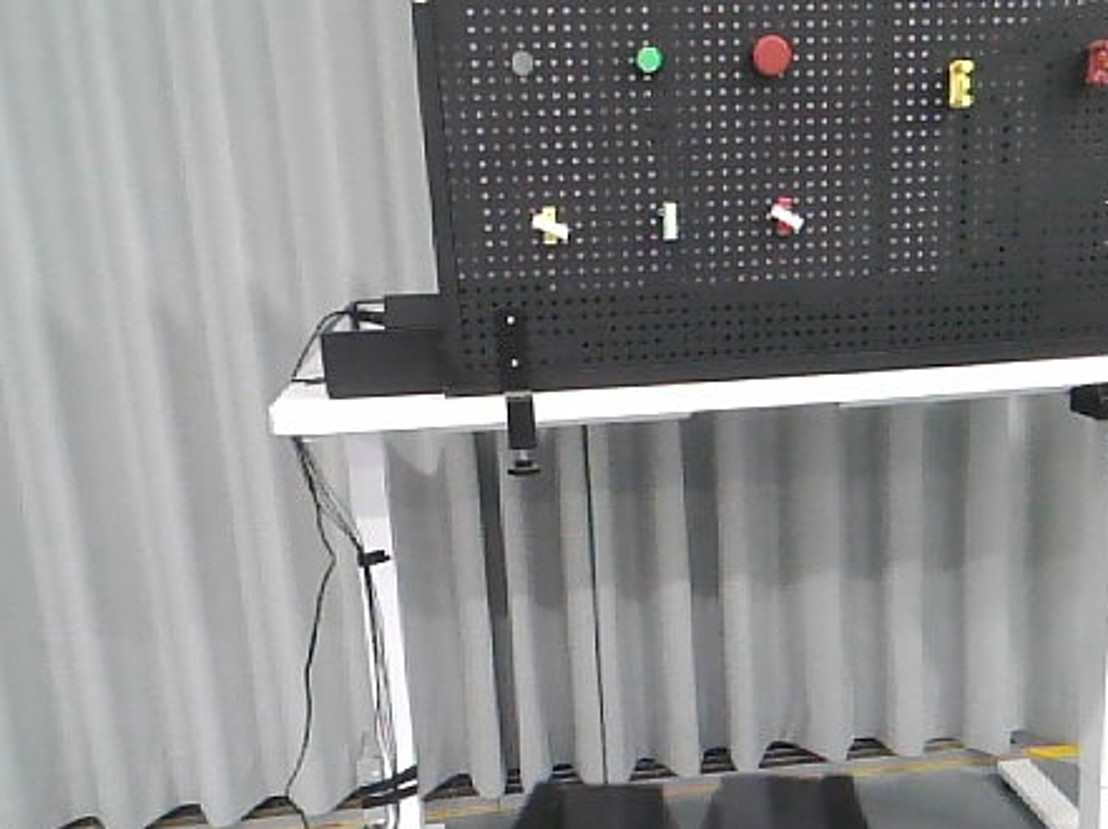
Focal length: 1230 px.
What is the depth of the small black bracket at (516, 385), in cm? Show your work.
Physical size ≈ 17.7 cm
Endpoints: (510, 312), (525, 477)
Size in the image = √((525 − 510)² + (477 − 312)²) = 166 px
Depth = focal length × physical size / size in the image = 1230 × 17.7 / 166 = 131.2 cm
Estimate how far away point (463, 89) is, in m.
1.25
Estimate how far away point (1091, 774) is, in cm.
192.6
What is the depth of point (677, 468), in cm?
209.0
